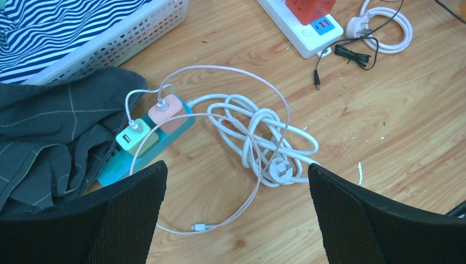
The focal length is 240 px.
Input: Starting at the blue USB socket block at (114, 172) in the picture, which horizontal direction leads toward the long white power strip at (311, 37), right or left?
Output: right
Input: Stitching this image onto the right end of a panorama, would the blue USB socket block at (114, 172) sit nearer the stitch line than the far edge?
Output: yes
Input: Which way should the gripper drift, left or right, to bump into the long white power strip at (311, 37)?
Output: right
